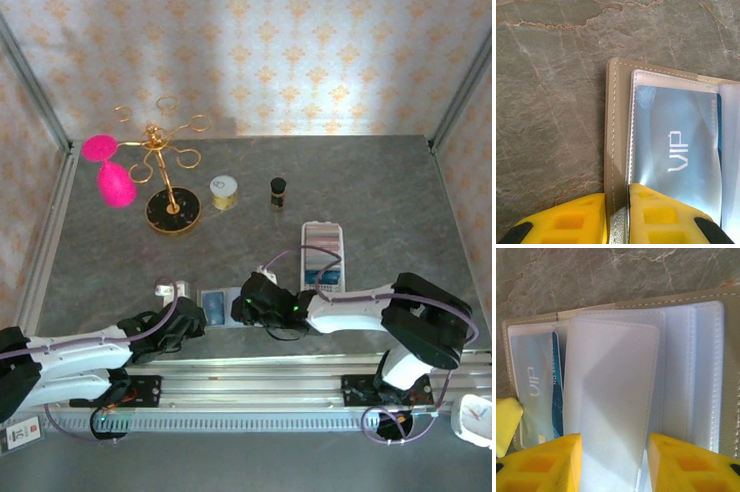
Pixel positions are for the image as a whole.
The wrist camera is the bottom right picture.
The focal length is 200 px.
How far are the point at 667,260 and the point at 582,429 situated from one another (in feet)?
0.30

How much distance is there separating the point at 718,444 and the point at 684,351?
0.04 m

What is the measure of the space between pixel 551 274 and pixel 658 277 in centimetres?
7.6

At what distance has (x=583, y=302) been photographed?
4.69 inches

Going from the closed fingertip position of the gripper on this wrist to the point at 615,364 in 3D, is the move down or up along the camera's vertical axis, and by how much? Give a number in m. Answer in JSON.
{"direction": "up", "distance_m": 0.037}

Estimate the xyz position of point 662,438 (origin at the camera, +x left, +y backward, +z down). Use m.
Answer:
(-0.019, -0.083, 0.029)

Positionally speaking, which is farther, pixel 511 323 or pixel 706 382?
pixel 511 323

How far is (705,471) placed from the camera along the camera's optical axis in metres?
0.06

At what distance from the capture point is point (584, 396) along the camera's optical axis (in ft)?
0.33

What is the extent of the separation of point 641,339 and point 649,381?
1.8cm

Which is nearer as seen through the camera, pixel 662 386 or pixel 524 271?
pixel 662 386

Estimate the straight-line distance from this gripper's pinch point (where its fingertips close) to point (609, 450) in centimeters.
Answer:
0.8

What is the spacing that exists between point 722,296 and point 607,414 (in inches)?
2.83

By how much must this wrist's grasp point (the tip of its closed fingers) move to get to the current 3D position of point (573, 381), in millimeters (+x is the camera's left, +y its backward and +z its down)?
(22, -10, -28)

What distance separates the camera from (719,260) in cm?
8.1

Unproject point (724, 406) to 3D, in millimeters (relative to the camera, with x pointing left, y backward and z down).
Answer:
(-45, -83, 15)

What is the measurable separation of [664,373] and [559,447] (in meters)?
0.05

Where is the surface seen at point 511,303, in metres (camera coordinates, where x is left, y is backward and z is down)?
(0.087, -0.158, -0.053)

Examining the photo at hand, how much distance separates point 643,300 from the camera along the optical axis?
99 millimetres

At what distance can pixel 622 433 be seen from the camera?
9.4 centimetres

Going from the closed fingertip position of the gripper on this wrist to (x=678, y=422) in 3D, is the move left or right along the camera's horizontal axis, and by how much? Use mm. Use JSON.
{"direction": "right", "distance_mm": 28}

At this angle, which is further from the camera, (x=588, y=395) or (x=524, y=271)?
(x=524, y=271)

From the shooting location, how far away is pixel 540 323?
12.8 centimetres

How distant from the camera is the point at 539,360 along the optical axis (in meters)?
0.13

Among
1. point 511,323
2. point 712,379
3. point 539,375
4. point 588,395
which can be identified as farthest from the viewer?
point 511,323

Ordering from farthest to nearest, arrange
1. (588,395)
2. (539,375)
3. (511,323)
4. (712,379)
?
1. (511,323)
2. (539,375)
3. (588,395)
4. (712,379)

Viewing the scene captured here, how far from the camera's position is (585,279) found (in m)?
0.12
